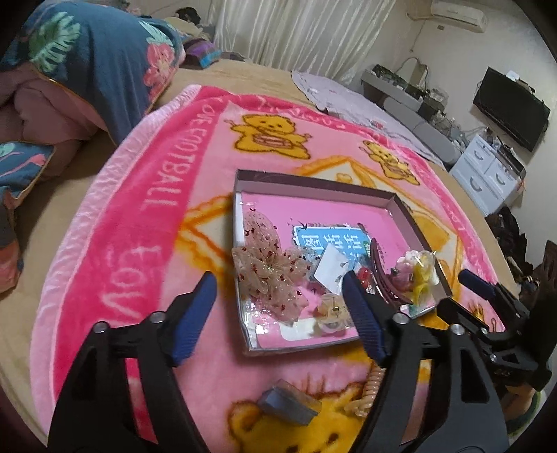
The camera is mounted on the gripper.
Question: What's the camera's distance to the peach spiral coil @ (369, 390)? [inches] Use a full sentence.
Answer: The distance from the camera to the peach spiral coil @ (369, 390) is 5.8 in.

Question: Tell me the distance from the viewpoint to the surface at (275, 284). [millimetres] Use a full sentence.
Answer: The range from the camera to the surface at (275, 284) is 196 mm.

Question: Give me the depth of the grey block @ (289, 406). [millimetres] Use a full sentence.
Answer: The grey block @ (289, 406) lies at roughly 116 mm from the camera.

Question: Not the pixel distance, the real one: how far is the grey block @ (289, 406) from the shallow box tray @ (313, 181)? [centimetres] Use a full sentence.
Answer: Measured in 3D, the distance from the grey block @ (289, 406) to the shallow box tray @ (313, 181) is 29.2 cm.

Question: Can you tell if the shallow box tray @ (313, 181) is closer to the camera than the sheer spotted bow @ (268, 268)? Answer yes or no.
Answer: no

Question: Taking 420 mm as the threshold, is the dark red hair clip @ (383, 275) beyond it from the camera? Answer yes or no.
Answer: no

